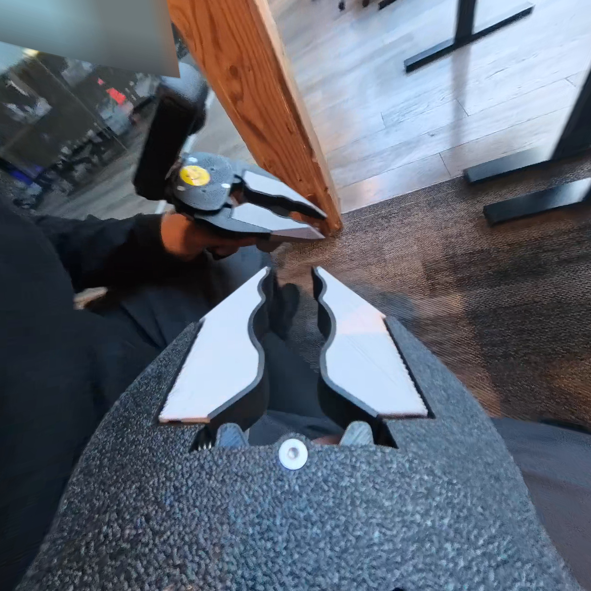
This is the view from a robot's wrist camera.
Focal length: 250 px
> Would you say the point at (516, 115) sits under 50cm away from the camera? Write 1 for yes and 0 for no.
0
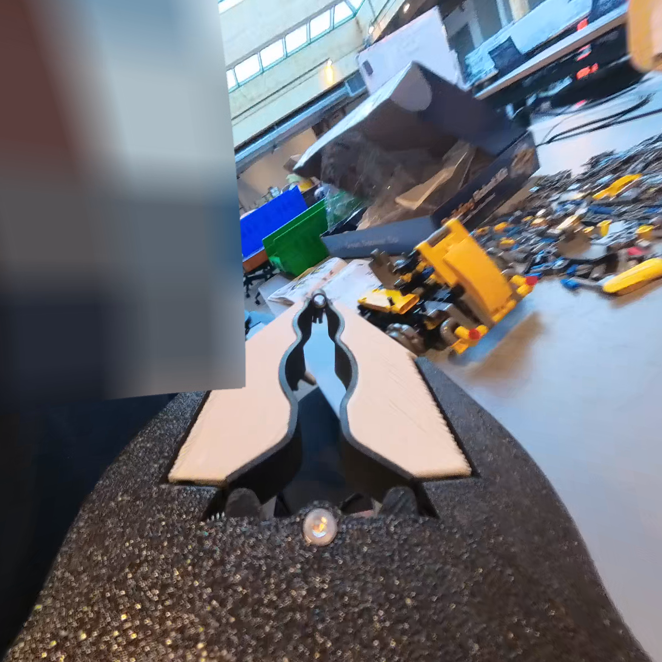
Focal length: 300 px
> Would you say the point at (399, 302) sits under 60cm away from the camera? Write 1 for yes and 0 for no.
1
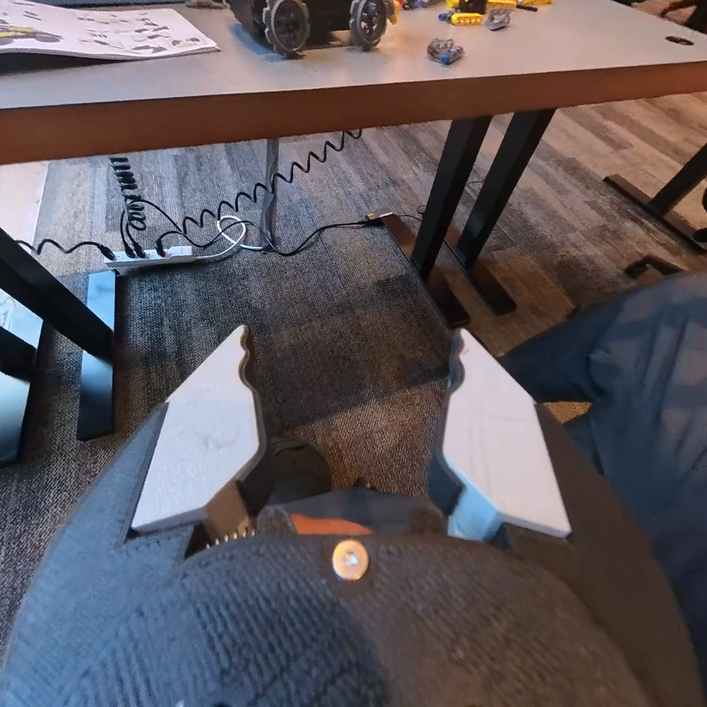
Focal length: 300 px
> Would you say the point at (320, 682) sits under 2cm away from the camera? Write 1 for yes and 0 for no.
0
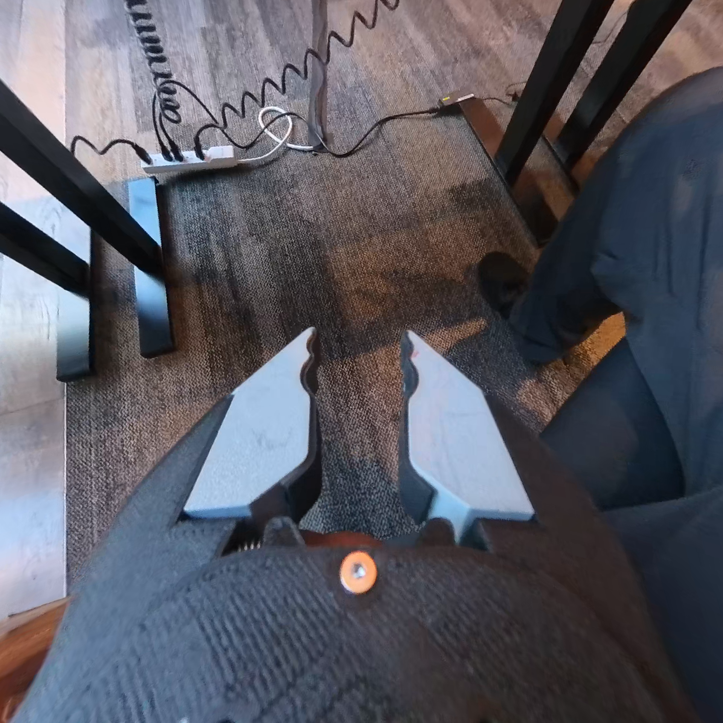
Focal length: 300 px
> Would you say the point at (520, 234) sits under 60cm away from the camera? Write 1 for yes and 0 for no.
0
